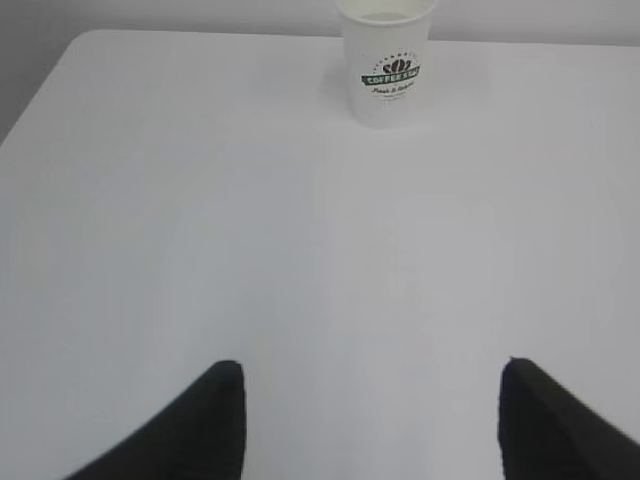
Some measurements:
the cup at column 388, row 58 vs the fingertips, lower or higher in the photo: higher
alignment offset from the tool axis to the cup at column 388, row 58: right: 0.02 metres; up: 0.06 metres
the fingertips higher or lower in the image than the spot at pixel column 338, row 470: higher
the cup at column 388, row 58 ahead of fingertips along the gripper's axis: 0.40 metres
